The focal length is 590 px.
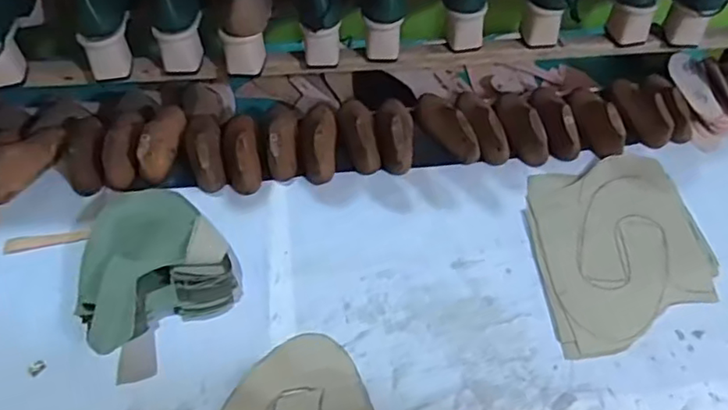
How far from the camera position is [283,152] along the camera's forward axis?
80.2 centimetres

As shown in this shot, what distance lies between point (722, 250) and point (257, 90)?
2.667 ft

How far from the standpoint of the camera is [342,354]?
68.3 cm

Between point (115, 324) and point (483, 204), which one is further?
point (483, 204)

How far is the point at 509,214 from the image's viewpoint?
79.0cm

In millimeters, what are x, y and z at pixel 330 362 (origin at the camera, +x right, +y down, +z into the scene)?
(-38, 179, 679)

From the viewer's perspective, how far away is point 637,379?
654 millimetres

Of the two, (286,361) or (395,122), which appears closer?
(286,361)

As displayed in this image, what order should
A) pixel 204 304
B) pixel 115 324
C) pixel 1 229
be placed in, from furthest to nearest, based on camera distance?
pixel 1 229
pixel 204 304
pixel 115 324

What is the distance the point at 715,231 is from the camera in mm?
760

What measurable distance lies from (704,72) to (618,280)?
41.6cm

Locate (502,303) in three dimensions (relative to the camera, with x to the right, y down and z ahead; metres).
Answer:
(0.168, 0.119, 0.715)

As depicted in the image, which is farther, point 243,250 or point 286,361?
point 243,250

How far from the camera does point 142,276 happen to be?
69.3cm

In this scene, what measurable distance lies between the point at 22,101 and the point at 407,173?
68.9 cm

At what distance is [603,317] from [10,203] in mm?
780

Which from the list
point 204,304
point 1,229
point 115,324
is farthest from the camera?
point 1,229

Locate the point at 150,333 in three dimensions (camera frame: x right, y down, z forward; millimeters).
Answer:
(-247, 148, 700)

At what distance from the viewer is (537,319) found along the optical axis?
70.0 centimetres

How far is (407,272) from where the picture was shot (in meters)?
0.745

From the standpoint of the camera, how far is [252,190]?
80.8 centimetres

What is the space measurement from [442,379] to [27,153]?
62.9 centimetres

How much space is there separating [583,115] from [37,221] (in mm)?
768
